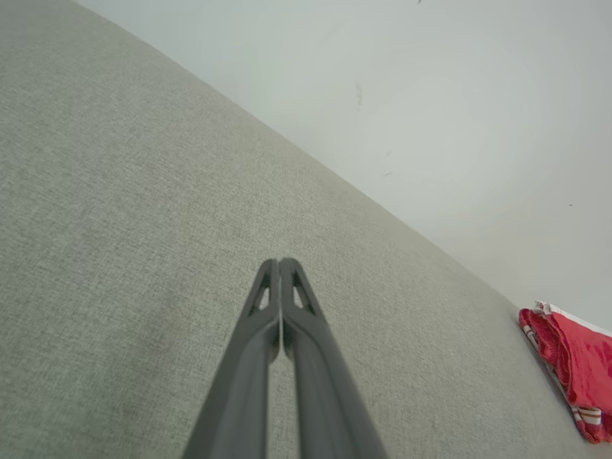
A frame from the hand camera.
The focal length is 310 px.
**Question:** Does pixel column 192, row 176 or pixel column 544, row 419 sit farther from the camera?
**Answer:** Seen from the camera, of pixel column 192, row 176 and pixel column 544, row 419 the further one is pixel column 544, row 419.

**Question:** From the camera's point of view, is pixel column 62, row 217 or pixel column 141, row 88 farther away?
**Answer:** For pixel column 141, row 88 versus pixel column 62, row 217, the deeper object is pixel column 141, row 88.

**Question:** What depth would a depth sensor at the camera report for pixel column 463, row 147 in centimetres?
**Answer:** Measured from the camera, pixel column 463, row 147 is 67.6cm away.

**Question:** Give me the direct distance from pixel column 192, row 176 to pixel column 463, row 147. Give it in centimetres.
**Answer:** A string stretched from pixel column 192, row 176 to pixel column 463, row 147 would measure 61.4cm.

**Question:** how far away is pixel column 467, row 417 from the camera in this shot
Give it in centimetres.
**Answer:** The picture puts pixel column 467, row 417 at a depth of 26.2cm.

